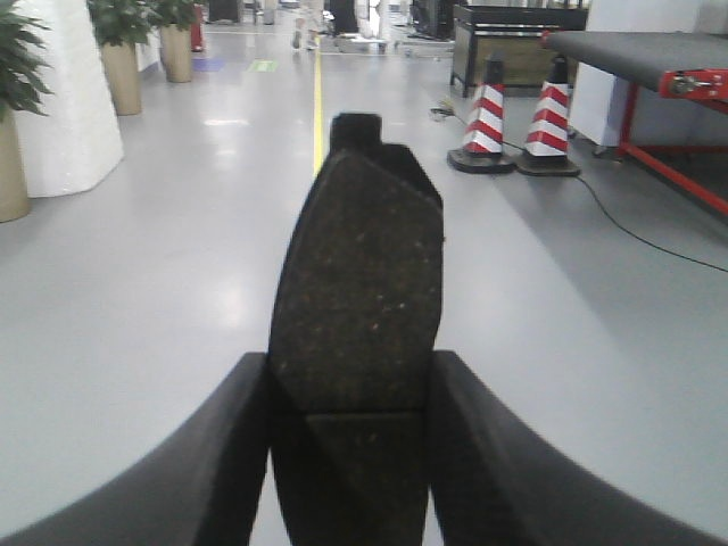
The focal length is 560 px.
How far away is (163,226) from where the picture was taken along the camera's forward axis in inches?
100.67

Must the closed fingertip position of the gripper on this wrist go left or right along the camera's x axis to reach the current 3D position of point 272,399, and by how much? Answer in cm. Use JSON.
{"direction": "left", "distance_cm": 2.2}

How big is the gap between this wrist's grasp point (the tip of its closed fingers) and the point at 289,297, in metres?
0.031

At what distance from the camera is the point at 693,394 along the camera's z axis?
164.0 centimetres

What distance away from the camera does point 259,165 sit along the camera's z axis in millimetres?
3355

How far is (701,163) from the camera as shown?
11.463 feet

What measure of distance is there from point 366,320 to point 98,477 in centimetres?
127.7

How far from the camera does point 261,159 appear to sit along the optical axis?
344.6cm

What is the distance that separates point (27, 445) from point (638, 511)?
149.1 centimetres

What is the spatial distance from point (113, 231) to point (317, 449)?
2352 mm

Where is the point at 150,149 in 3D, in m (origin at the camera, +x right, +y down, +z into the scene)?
(-1.289, -0.635, 3.606)

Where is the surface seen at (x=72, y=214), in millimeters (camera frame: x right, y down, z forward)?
(-1198, -146, 2415)

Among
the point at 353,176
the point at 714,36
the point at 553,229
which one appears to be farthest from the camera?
the point at 714,36

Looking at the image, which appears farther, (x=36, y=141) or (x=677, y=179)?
(x=677, y=179)

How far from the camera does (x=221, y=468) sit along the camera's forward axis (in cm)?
7.5

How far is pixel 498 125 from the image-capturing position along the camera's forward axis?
3.339 meters

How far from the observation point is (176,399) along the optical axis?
1.414 meters

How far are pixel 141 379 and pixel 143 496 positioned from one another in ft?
5.074

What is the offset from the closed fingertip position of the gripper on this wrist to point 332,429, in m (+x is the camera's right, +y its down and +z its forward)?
(-0.005, 0.015, 0.018)

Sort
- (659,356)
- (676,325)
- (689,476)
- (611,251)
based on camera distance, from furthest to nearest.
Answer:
1. (611,251)
2. (676,325)
3. (659,356)
4. (689,476)

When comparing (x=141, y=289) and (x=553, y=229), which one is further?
(x=553, y=229)

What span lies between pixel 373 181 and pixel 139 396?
56.69 inches

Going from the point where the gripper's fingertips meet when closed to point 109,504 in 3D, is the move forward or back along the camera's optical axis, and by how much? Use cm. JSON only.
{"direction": "back", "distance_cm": 5.5}

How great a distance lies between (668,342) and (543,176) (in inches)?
64.66

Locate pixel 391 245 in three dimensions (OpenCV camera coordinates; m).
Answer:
(0.011, -0.001, 0.153)

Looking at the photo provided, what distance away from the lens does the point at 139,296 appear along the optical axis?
6.087 feet
